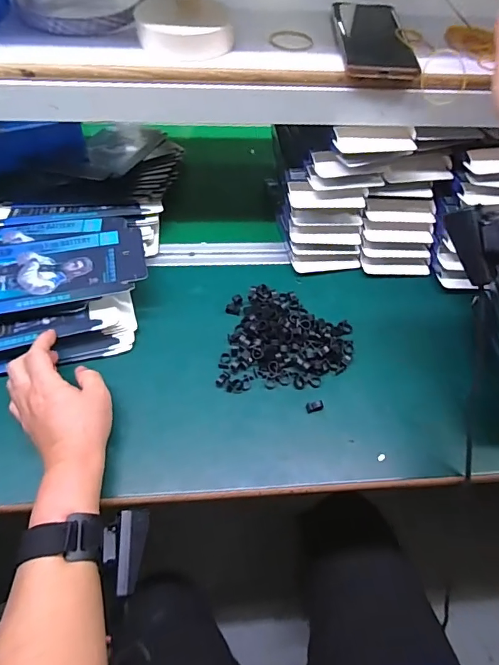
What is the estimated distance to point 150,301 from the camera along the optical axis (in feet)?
1.77

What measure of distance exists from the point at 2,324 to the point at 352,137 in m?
0.43

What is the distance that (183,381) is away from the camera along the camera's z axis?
1.593 ft

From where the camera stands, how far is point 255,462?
444 millimetres

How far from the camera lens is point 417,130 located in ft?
1.58

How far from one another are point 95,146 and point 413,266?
0.52m

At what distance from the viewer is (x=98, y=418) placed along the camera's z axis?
41.6 centimetres

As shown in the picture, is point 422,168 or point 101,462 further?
point 422,168

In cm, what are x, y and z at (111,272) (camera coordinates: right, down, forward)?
(-15.6, -6.8, 49.8)

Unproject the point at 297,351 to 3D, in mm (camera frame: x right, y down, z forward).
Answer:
(56, 21, 504)

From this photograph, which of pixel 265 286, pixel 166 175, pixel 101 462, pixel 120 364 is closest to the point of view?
pixel 101 462

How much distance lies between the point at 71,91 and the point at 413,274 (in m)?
0.46

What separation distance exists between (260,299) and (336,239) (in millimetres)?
135

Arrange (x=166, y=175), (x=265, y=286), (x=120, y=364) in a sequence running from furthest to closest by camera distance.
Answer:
(x=166, y=175)
(x=265, y=286)
(x=120, y=364)

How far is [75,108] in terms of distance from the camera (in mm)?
449

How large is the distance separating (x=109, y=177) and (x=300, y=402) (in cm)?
41.2

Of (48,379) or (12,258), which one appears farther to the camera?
(12,258)

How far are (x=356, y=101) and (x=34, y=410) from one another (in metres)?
0.44

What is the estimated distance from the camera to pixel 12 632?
0.30 meters

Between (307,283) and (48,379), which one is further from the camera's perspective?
(307,283)

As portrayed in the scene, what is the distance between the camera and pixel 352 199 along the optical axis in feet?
1.75

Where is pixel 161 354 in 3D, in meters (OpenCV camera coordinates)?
(-0.100, 0.025, 0.502)

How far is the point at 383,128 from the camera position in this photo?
477 millimetres
